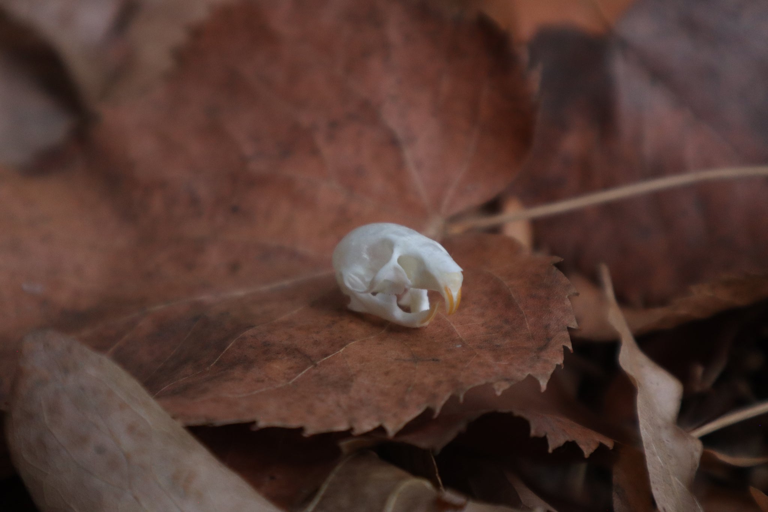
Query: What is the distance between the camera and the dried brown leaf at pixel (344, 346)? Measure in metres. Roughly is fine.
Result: 0.14 m
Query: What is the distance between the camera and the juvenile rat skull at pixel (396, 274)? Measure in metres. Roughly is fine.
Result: 0.14 m
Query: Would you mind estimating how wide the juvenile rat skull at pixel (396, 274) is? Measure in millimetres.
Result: 16 mm
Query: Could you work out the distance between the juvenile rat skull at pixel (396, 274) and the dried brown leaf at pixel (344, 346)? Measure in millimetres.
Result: 16 mm
